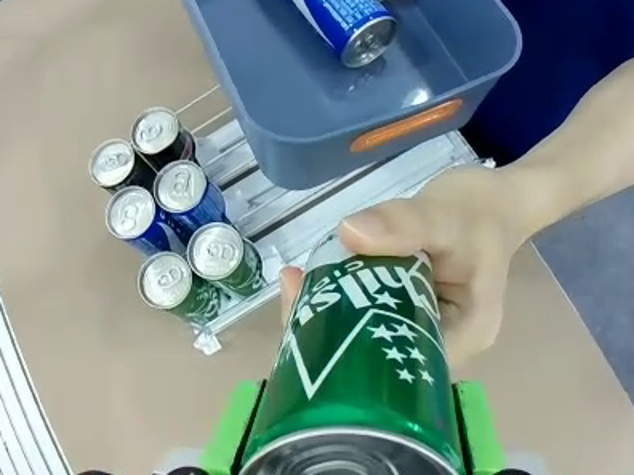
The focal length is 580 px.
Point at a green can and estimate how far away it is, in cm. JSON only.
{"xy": [364, 367], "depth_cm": 11.7}
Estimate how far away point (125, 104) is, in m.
0.707
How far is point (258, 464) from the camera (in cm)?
10.3
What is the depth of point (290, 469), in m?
0.104
